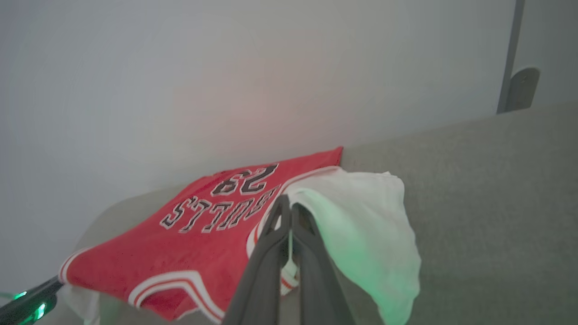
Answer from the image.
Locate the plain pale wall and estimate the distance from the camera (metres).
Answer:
(225, 67), 0.384 meters
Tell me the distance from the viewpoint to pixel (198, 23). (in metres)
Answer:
Around 0.334 meters.
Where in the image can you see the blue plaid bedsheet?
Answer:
I don't see any blue plaid bedsheet in this image.
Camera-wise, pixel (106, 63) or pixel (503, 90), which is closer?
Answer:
Pixel (503, 90).
